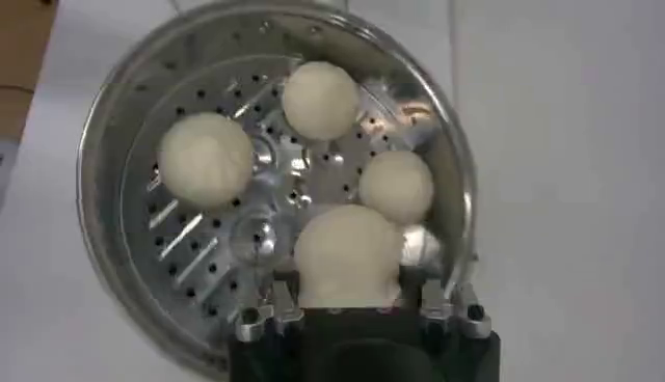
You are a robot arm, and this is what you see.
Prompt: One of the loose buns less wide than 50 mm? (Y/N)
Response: N.

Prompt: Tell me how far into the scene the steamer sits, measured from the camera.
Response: 220 mm.

